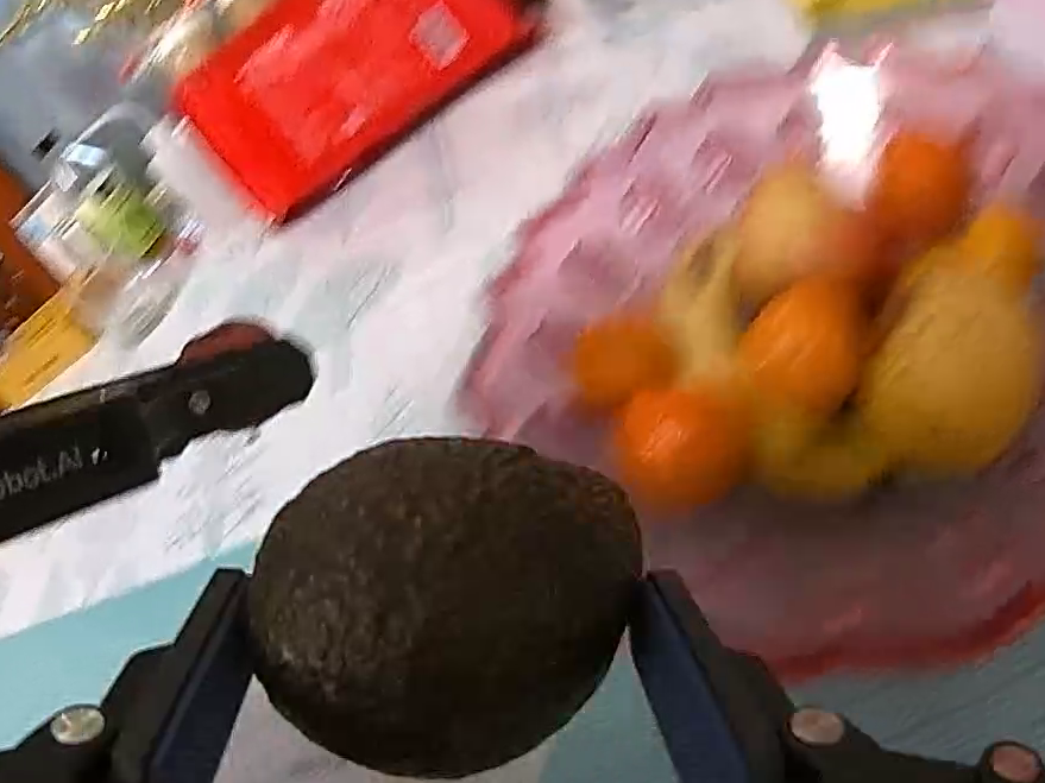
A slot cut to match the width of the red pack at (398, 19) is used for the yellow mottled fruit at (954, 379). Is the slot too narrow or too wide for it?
too wide
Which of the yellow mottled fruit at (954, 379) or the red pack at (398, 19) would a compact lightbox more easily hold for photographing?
the yellow mottled fruit
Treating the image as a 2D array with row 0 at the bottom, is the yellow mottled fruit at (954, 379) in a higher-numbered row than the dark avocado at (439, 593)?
yes
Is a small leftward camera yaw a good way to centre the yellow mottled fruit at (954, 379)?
no
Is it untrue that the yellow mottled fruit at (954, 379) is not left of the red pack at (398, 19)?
no
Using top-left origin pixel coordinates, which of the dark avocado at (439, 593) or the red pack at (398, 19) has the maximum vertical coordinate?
the dark avocado
